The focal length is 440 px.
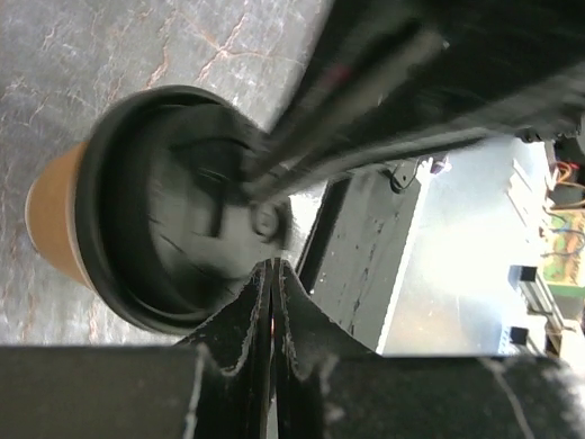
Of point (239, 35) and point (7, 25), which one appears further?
point (239, 35)

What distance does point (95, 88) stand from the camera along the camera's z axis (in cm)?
22.2

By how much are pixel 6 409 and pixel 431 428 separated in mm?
30

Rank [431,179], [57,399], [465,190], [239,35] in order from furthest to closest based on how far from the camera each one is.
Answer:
[465,190], [431,179], [239,35], [57,399]

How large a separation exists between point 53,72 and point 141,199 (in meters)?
0.128

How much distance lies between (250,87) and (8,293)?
0.638 feet

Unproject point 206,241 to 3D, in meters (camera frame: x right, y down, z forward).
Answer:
(-0.028, 0.007, 0.142)

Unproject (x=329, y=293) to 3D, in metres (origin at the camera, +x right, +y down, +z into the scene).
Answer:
(0.030, 0.061, 0.370)

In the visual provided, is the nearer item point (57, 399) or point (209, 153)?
point (57, 399)

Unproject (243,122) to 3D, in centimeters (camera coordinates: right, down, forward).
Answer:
(-1.7, -3.4, 15.2)

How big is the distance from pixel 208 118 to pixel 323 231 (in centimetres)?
24.0

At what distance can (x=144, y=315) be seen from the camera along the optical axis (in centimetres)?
13.2

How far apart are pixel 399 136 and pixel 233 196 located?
0.216 ft

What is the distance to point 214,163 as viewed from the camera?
0.143 meters

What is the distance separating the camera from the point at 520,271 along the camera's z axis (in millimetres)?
786

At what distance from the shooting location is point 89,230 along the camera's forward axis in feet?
0.402

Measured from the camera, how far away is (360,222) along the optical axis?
0.404m

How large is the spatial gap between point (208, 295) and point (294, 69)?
0.243m

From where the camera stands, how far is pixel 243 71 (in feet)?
0.984

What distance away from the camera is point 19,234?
7.73 inches

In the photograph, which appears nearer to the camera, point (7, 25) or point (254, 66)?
point (7, 25)

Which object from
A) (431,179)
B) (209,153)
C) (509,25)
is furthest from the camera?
(431,179)

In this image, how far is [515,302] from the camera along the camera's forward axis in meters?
0.769
